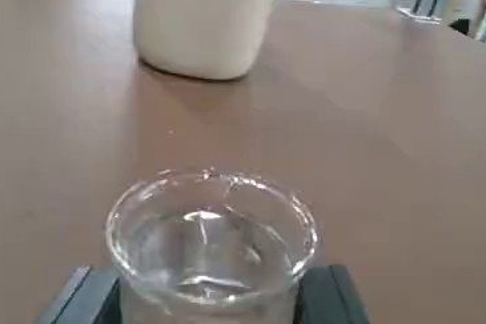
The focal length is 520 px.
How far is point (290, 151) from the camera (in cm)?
40.5
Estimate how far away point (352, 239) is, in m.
0.32
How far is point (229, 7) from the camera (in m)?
0.45
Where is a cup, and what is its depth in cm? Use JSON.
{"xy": [196, 312], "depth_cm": 12.2}
